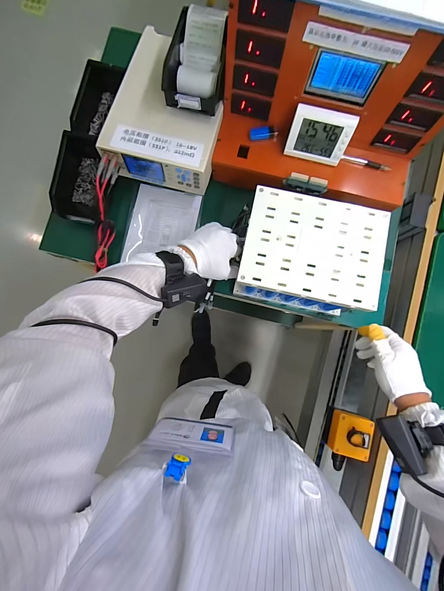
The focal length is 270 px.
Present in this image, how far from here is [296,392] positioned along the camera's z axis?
1428mm

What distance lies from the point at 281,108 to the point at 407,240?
1.387 feet

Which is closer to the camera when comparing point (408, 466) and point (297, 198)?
point (408, 466)

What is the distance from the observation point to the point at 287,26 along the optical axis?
0.408 m

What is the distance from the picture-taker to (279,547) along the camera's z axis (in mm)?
197

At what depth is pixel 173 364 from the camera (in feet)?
4.540

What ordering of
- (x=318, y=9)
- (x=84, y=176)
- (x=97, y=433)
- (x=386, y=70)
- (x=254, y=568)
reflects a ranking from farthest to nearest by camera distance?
(x=84, y=176)
(x=386, y=70)
(x=318, y=9)
(x=97, y=433)
(x=254, y=568)

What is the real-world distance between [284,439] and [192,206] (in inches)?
20.22

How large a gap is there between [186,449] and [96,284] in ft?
0.717

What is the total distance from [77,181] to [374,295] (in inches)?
26.67

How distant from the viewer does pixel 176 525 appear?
0.186 m

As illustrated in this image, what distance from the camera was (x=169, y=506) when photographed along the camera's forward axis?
0.207m

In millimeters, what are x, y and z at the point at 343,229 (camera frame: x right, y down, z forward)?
(210, -115, 471)

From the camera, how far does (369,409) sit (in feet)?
2.040

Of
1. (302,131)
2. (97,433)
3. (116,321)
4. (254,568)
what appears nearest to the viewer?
(254,568)

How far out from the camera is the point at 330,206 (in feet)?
1.555

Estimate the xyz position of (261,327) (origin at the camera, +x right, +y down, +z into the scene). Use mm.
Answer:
(199, 161, 1381)

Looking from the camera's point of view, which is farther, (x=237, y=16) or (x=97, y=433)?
(x=237, y=16)

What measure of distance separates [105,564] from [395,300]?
696 millimetres

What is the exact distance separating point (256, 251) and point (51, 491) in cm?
38.8

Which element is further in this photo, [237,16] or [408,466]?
[237,16]

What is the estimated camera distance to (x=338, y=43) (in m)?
0.414

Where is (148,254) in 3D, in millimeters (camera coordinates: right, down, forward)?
(-113, -64, 422)
